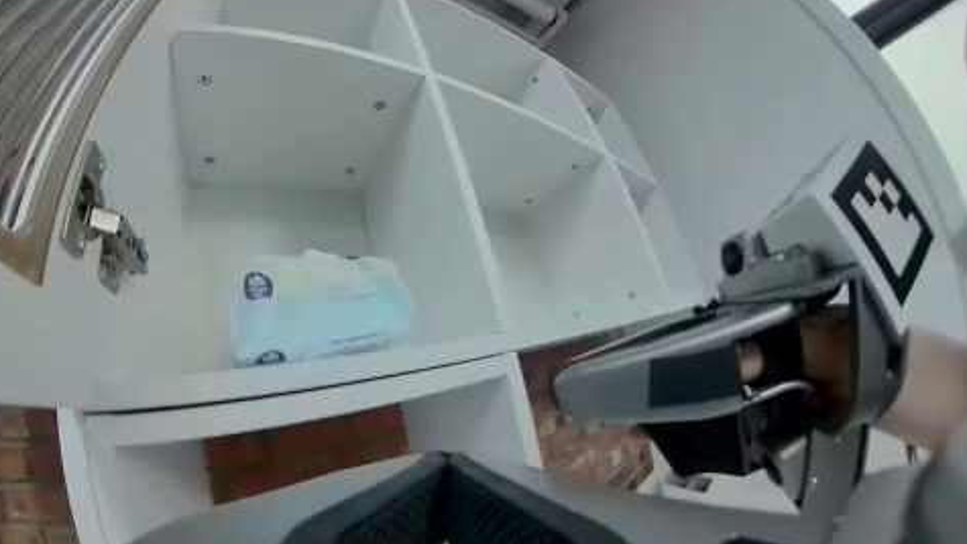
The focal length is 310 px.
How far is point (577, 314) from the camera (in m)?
0.616
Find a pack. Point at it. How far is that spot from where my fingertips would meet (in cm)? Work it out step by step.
Where the fingertips would meet: pixel (463, 445), depth ≈ 11.0 cm
Pack: pixel (316, 308), depth ≈ 19.7 cm
Forward = object depth − fingertip depth = 19.7 − 11.0 = 8.7 cm
Right of the fingertips ≈ -9.2 cm
Down from the fingertips ≈ -5.0 cm
Total distance = √(forward² + right² + down²) = √(8.7² + (-9.2)² + (-5.0)²) = 13.6 cm
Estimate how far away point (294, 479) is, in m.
0.376
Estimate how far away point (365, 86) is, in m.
0.306
